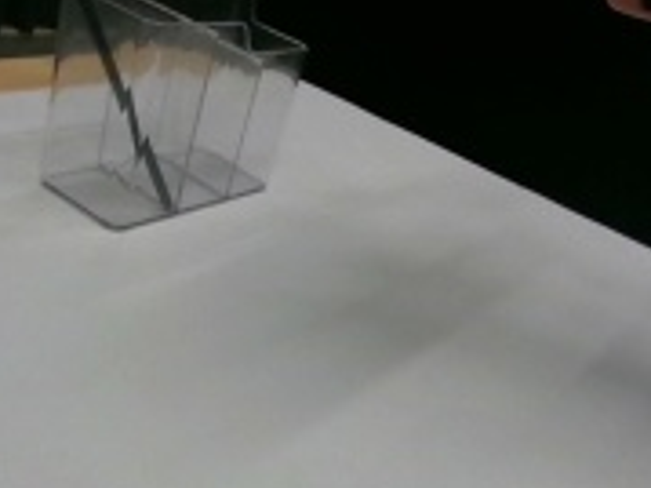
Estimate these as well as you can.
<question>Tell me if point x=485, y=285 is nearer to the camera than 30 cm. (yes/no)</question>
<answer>No</answer>
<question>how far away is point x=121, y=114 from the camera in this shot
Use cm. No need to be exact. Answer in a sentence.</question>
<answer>In camera coordinates, point x=121, y=114 has a depth of 37 cm.</answer>
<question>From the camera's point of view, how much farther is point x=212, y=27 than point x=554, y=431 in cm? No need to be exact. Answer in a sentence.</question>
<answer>Seen from the camera, point x=212, y=27 lies further off than point x=554, y=431 by about 8 cm.</answer>
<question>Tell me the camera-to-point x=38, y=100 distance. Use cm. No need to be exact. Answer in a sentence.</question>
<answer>Point x=38, y=100 appears at a camera distance of 49 cm.</answer>
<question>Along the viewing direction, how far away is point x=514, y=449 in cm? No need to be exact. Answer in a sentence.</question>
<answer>The estimated depth of point x=514, y=449 from the camera is 32 cm.</answer>
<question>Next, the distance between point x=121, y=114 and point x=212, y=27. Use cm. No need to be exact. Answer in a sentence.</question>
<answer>Point x=212, y=27 lies at a distance from point x=121, y=114 of about 8 cm.</answer>
